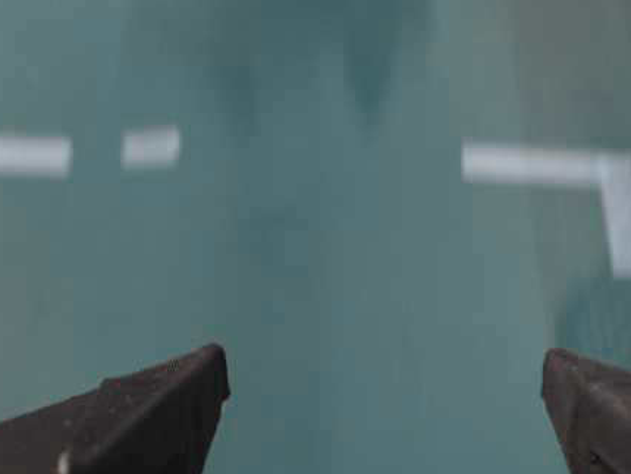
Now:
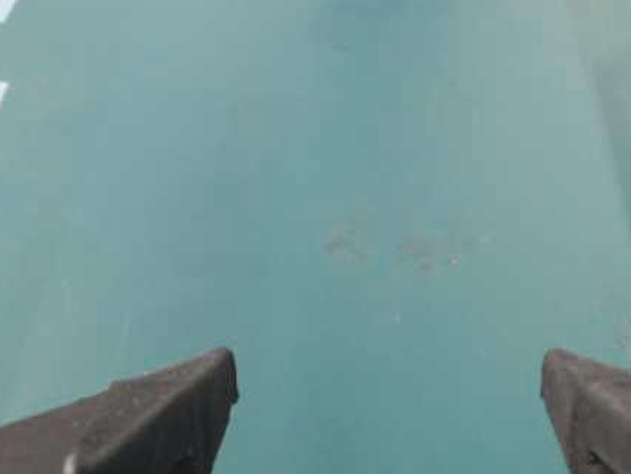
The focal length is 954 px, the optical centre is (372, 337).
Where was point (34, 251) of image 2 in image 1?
out of view
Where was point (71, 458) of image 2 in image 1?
on the gripper
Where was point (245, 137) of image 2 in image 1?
hidden
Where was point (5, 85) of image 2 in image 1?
out of view
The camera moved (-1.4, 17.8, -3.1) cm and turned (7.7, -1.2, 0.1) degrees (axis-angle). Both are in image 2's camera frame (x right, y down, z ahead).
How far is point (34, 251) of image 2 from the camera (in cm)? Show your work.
Match in image 1: out of view, so can't triangulate
Depth by eye ≈ 35.8 cm
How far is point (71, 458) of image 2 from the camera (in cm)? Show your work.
Match in image 1: it moves with the camera, so can't triangulate
Depth by eye ≈ 9.8 cm
